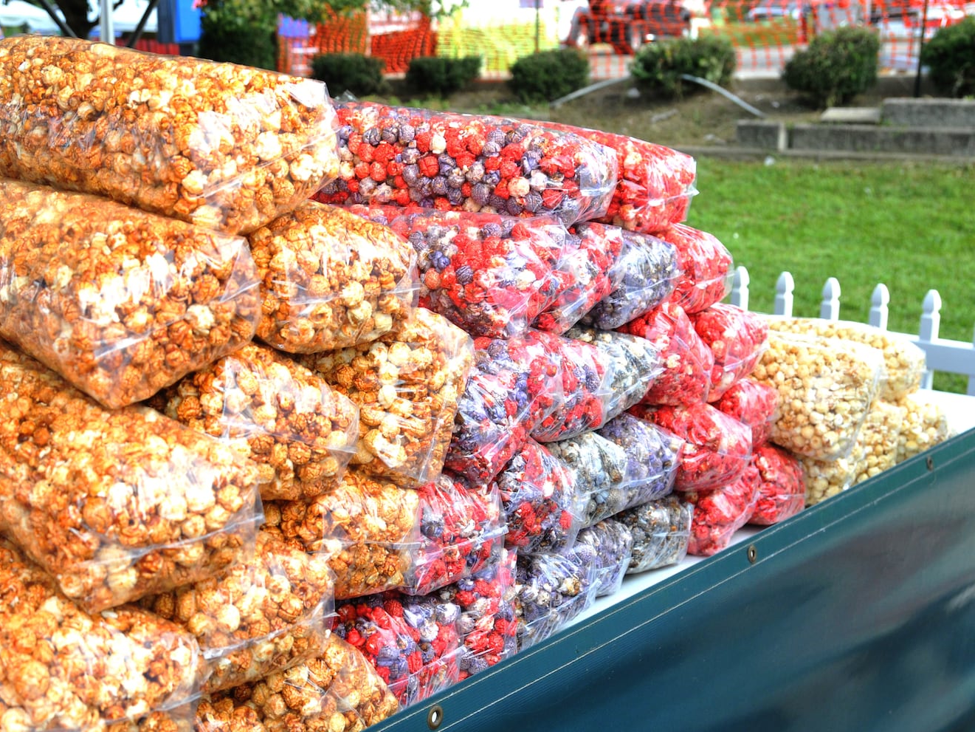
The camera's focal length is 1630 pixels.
1. is the clear plastic bag at x=61, y=462 closer than 3.1 metres to the camera
A. No B. Yes
B. Yes
2. Find the distance between the bag of red popcorn at x=466, y=163 and the camera.
A. 1.43 metres B. 3.93 metres C. 2.00 metres D. 2.80 metres
C. 2.00 metres
3. How far apart are the clear plastic bag at x=61, y=462 and the bag of red popcorn at x=466, y=163 in real space, point to point?
A. 0.70 metres B. 1.67 metres C. 2.57 metres D. 1.08 metres
A. 0.70 metres
4. The spot at pixel x=85, y=160 from the spot at pixel x=459, y=295, distance?
A. 0.49 metres B. 0.30 metres
A. 0.49 metres
5. I'd like to know the distance between the spot at pixel x=69, y=609 and the spot at pixel x=907, y=625.
A. 2.20 metres B. 1.34 metres
B. 1.34 metres
6. depth from camera for the spot at pixel x=459, y=295
A. 1.93 metres B. 0.19 metres C. 0.42 metres D. 0.90 metres
A. 1.93 metres
